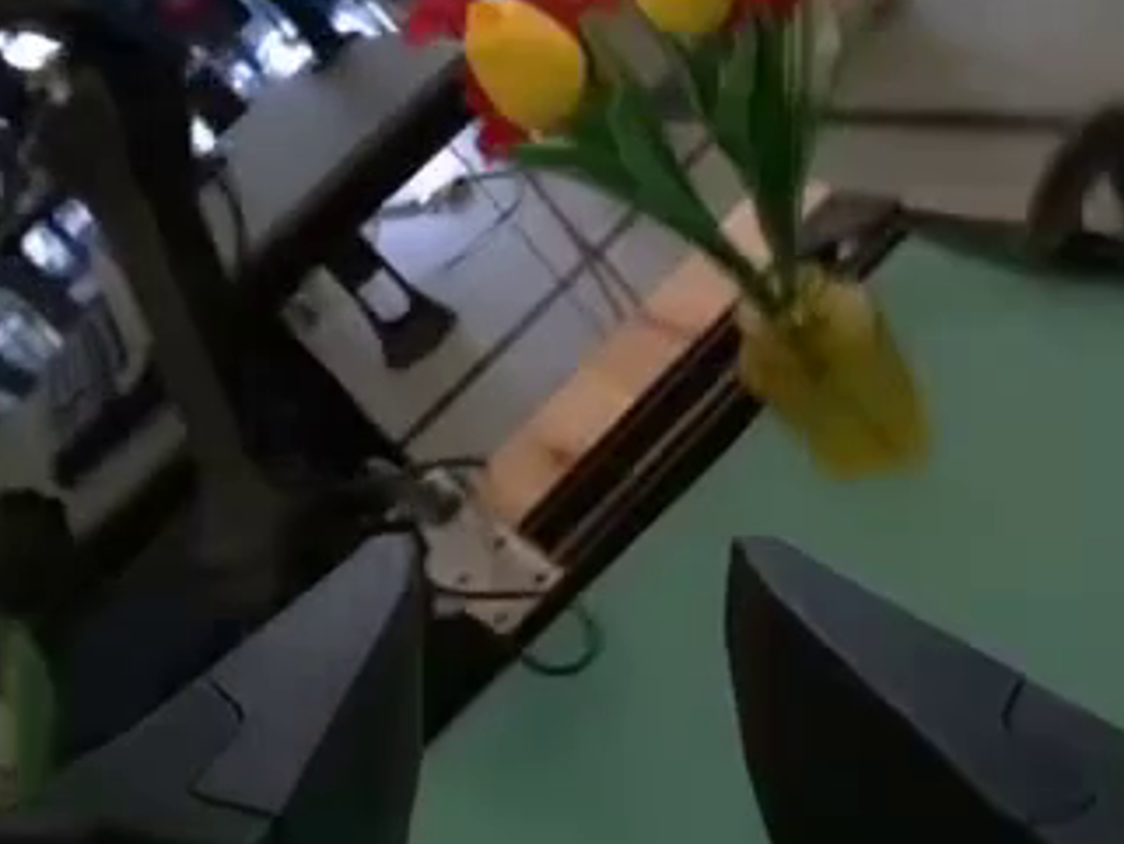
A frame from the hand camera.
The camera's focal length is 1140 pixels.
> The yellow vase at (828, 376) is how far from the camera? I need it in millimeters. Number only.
533
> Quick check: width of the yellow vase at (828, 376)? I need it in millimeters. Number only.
61
